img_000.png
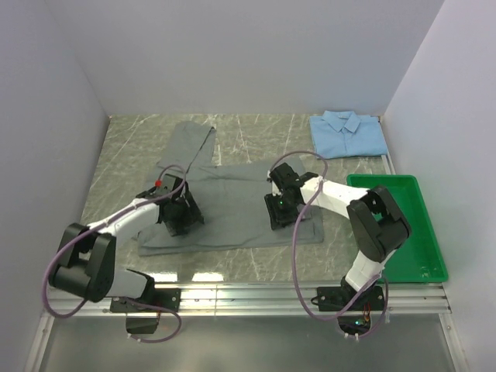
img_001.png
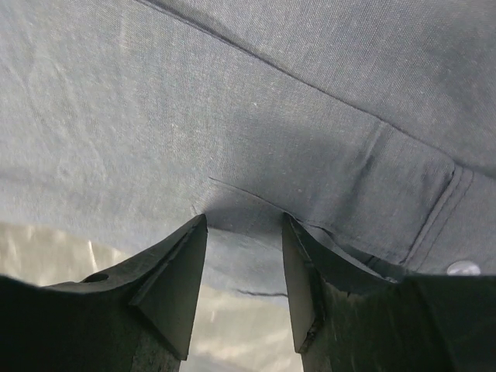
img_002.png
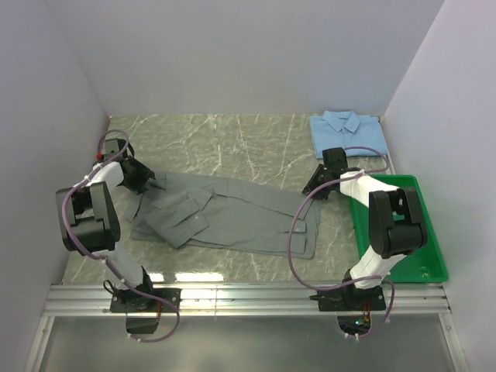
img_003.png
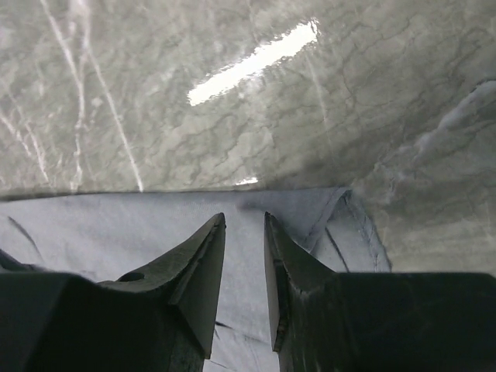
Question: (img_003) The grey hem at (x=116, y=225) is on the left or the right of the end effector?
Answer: Left

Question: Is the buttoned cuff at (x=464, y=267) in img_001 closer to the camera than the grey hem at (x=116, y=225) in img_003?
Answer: Yes

